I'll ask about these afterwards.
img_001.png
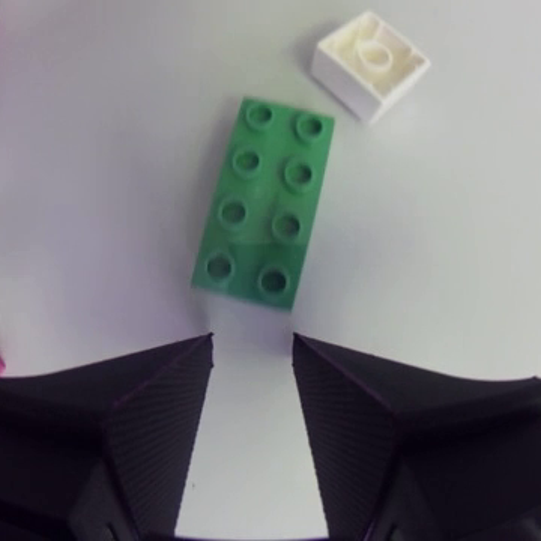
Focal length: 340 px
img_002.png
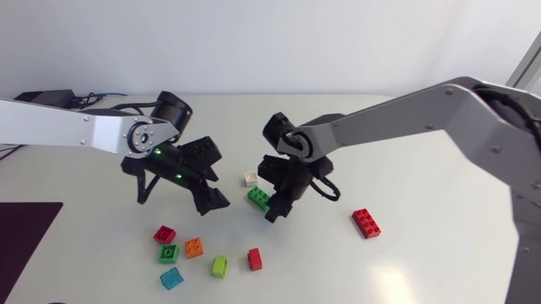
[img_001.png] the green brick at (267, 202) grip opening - 3.0 cm
